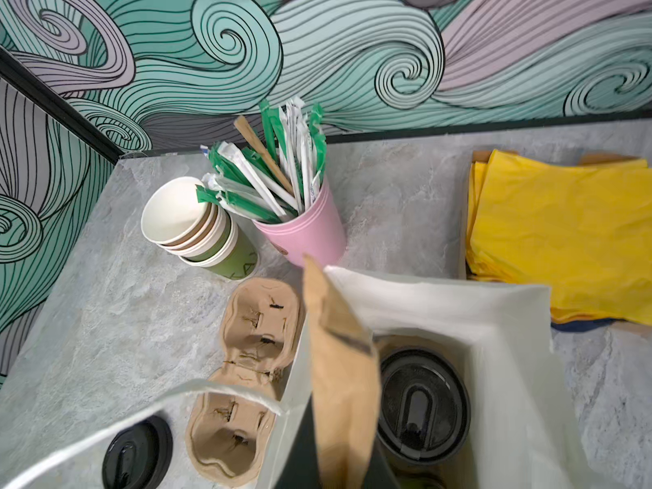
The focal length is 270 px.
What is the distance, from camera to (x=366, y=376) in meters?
0.074

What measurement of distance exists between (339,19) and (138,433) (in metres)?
0.623

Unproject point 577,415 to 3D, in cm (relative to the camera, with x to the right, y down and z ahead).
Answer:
(28.4, 18.1, 30.4)

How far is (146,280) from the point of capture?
52.4 cm

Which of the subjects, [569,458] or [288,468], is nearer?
[288,468]

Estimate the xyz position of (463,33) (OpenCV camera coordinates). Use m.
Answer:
(0.205, -0.295, 0.400)

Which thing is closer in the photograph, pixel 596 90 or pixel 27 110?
pixel 596 90

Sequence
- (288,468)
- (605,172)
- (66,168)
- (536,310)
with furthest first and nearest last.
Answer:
(66,168) > (605,172) > (536,310) > (288,468)

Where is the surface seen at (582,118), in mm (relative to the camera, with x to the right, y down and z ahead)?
(456, -210, 472)

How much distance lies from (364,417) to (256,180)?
279 mm

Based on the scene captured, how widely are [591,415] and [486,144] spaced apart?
384 mm

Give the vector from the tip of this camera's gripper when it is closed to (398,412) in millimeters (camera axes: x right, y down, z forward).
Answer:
(61, 85, 142)

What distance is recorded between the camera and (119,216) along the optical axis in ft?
2.015

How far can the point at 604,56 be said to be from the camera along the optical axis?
397mm

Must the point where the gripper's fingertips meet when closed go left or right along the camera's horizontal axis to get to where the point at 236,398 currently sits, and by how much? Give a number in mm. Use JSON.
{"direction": "left", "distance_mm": 120}

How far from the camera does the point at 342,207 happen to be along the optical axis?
48.8cm

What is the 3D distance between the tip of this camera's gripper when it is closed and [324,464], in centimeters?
3.0

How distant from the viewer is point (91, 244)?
0.598 meters

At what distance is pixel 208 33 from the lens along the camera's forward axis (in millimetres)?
452

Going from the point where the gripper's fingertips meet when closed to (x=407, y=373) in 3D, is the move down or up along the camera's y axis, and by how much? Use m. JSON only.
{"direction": "down", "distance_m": 0.058}

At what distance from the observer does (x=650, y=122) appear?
0.418 metres

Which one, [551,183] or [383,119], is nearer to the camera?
[551,183]

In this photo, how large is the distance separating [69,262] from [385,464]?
2.482 feet

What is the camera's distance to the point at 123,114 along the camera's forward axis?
623mm

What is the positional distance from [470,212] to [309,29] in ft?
1.170

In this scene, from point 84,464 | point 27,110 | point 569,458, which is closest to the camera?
point 569,458

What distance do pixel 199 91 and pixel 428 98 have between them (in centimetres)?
44.0
